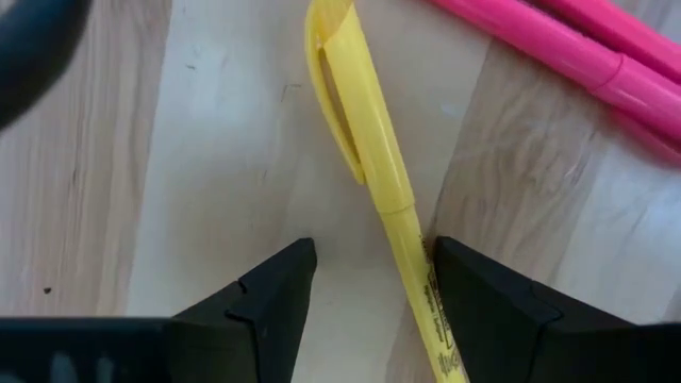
Tell me how far it is between the slim yellow plastic pen near (375, 170) and pixel (43, 118). Give it in cm. A rough figure will do. Digits only.
=> 9
camera to pixel (301, 143) distance pls
Give it in cm. A rough figure will do. Digits only.
=> 9
How far back from the lens is the slim yellow plastic pen near (375, 170)? Give it in cm. A rough figure will do. Digits only.
=> 9
Determine whether pixel (292, 64) or pixel (402, 334) is closer to the camera.
=> pixel (292, 64)
Report the depth value at pixel (133, 119). Give it in cm. A rough figure will do. Digits only.
=> 9
